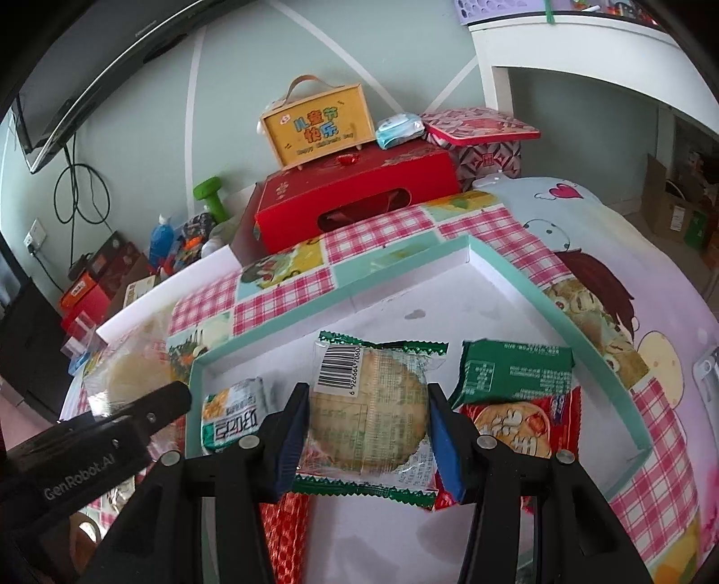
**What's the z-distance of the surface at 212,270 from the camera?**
37.4 cm

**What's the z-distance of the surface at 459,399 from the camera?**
15.0 cm

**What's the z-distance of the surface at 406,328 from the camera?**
22.4 cm

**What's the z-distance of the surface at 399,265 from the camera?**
24.0 cm

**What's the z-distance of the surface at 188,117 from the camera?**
41.1 cm

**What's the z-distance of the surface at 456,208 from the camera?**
29.8 cm

